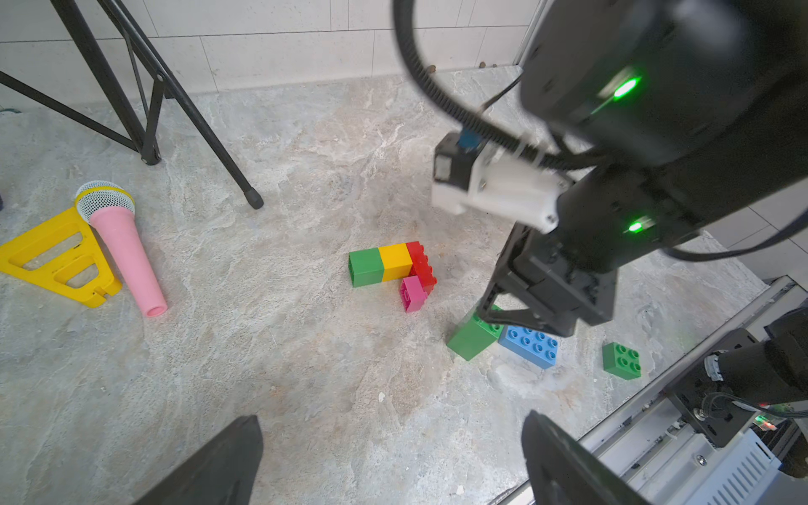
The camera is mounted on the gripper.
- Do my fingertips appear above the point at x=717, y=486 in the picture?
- yes
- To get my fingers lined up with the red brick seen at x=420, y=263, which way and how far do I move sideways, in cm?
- right 3.5 cm
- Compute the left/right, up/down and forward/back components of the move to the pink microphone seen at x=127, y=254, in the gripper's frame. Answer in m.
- left 0.291 m; down 0.041 m; forward 0.220 m
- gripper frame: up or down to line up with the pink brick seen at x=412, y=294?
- down
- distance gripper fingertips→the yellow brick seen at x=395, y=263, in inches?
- 10.2 in
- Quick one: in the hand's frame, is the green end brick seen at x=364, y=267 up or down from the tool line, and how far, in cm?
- down 6.8 cm
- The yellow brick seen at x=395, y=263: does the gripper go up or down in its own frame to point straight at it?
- down
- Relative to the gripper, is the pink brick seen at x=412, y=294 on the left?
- no
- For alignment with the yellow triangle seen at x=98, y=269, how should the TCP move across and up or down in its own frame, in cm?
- left 32.1 cm; down 5.3 cm
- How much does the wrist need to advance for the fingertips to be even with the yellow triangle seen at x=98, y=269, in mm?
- 211 mm
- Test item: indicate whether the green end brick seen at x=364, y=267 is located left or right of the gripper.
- left
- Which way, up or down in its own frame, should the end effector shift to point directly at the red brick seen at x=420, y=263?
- down
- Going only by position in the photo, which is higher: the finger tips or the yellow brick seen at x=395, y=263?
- the yellow brick seen at x=395, y=263
